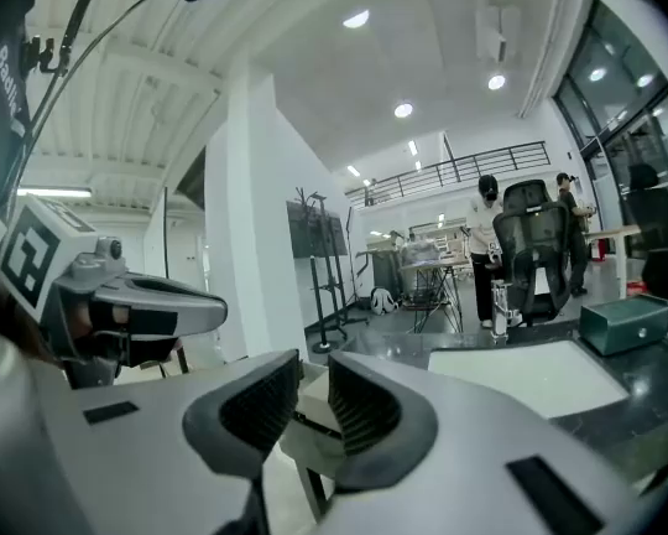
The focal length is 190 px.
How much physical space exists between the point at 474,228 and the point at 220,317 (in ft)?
6.763

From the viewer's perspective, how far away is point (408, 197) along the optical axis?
5618mm

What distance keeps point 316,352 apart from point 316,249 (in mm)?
1122

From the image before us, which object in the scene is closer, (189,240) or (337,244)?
(337,244)

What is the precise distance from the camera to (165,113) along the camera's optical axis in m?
1.015

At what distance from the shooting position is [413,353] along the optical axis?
52.1cm

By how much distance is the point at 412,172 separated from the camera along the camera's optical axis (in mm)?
5767

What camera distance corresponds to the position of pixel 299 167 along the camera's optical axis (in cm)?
254.1

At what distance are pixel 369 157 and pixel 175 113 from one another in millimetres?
6880

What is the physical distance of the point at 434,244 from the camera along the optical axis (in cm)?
266.5

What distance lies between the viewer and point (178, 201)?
2334mm

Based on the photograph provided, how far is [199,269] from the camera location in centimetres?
323.1

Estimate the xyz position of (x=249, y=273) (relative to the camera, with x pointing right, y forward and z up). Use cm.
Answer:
(-39.0, 81.0, -2.8)

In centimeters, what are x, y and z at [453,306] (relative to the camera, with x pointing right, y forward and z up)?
(175.7, 253.0, -57.8)

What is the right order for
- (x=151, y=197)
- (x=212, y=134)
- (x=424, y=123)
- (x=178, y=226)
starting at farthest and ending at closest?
(x=424, y=123) → (x=178, y=226) → (x=151, y=197) → (x=212, y=134)

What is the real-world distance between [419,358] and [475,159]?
6.951 meters

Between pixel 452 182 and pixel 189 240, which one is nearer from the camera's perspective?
pixel 189 240

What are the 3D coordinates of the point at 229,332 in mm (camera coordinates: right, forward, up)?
(-862, 1383, -555)

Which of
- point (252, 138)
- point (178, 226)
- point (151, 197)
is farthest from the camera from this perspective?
point (178, 226)

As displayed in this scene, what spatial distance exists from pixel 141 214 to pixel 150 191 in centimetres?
50.5

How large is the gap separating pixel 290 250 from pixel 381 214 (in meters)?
5.873

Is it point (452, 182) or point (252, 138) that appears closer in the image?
point (252, 138)

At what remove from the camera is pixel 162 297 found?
10.5cm
